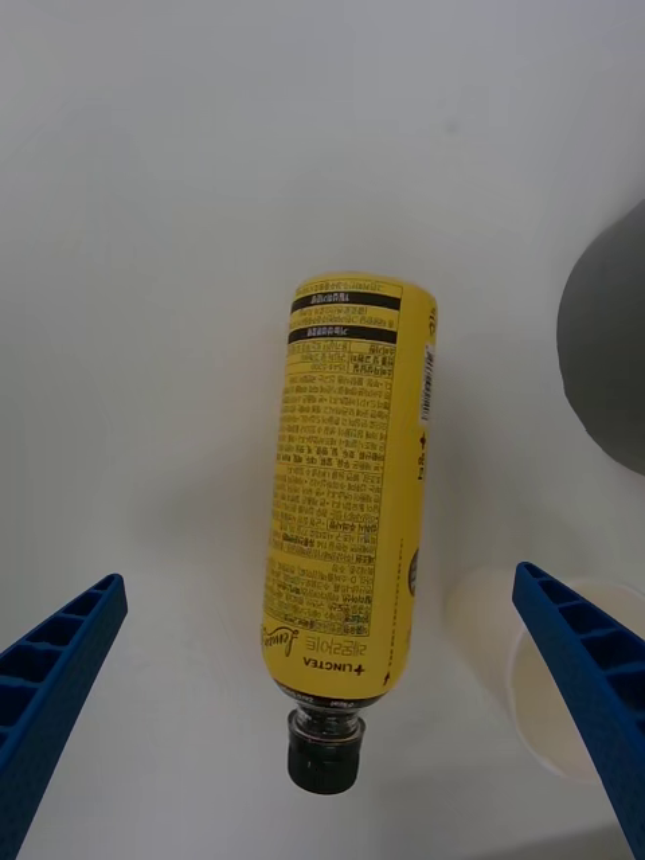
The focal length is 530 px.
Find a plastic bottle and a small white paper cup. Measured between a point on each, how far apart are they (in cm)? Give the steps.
Plastic bottle: at (354, 538), depth: about 19.5 cm
Small white paper cup: at (540, 706), depth: about 19.0 cm
Offset across the image: about 9.1 cm
Depth offset = 19.5 - 19.0 = 0.5 cm
Total distance = sqrt(offset across the image^2 + depth offset^2) = sqrt(9.1^2 + 0.5^2) = 9.1 cm
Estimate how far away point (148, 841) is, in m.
0.238
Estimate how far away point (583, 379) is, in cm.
26.4
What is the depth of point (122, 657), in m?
0.240
